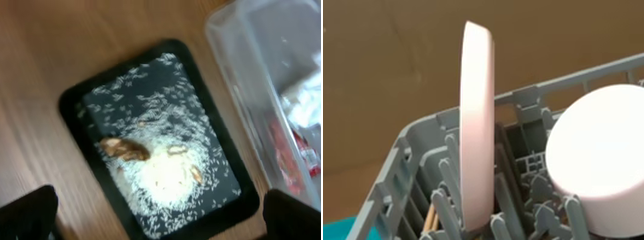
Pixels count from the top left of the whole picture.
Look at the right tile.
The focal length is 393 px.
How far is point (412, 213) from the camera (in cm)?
39.3
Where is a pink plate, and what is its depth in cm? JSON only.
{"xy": [477, 124], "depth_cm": 26.7}
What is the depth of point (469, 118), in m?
0.27
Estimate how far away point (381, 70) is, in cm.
59.2
